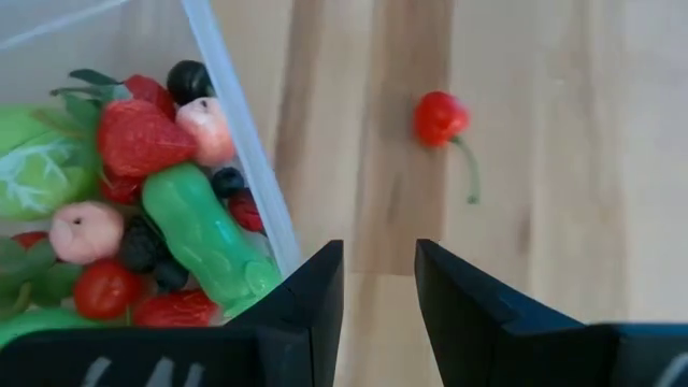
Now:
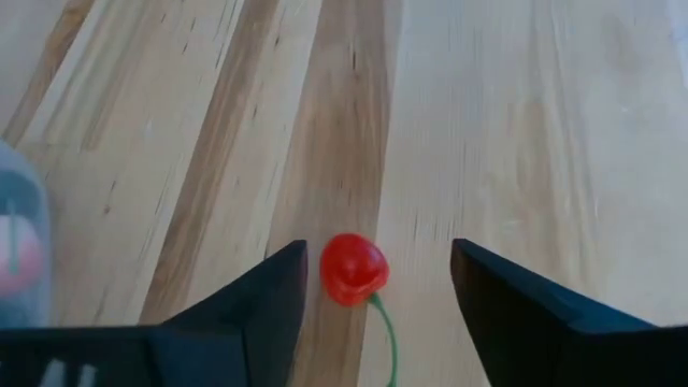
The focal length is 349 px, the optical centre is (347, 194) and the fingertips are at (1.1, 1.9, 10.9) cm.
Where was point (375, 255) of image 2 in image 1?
[458, 104]
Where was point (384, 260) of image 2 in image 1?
[464, 108]
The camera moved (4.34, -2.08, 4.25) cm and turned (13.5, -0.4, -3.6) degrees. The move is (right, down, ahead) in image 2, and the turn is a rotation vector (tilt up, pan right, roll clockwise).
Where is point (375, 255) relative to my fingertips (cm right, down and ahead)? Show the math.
Match in image 1: (458, 104)
Lens distortion: small
Without the rotation = (458, 104) rotated by (-13.5, 0.4, 3.6) degrees = (460, 195)
Disparity in x = 460 - 375 = 85 px
Pixels from centre = 460 - 347 = 113 px
Depth = (focal length × move right - pixels from centre × move ahead) / disparity = (349 × 4.34 - 113 × 4.25) / 85 = (1514.66 - 480.25) / 85 = 1034.41 / 85 = 12.2 cm
Right of the camera = (x - centre x) × depth / focal length = (375 - 347) × 12.2 / 349 = 1.0 cm
Down from the camera = (y - centre y) × depth / focal length = (255 - 194) × 12.2 / 349 = 2.1 cm
From the fingertips = (right, down, depth) - fingertips = (1.0, 2.1, 12.2) - (1.1, 1.9, 10.9) = (-0.1, 0.2, 1.3) cm
Is that point where the fingertips would close? maybe
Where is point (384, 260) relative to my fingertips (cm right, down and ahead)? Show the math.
Match in image 1: (464, 108)
Lens distortion: small
Without the rotation = (464, 108) rotated by (-13.5, 0.4, 3.6) degrees = (466, 199)
Disparity in x = 466 - 384 = 82 px
Pixels from centre = 466 - 347 = 119 px
Depth = (focal length × move right - pixels from centre × move ahead) / disparity = (349 × 4.34 - 119 × 4.25) / 82 = (1514.66 - 505.75) / 82 = 1008.91 / 82 = 12.3 cm
Right of the camera = (x - centre x) × depth / focal length = (384 - 347) × 12.3 / 349 = 1.3 cm
Down from the camera = (y - centre y) × depth / focal length = (260 - 194) × 12.3 / 349 = 2.3 cm
From the fingertips = (right, down, depth) - fingertips = (1.3, 2.3, 12.3) - (1.1, 1.9, 10.9) = (0.2, 0.4, 1.4) cm
Is that point where the fingertips would close? maybe
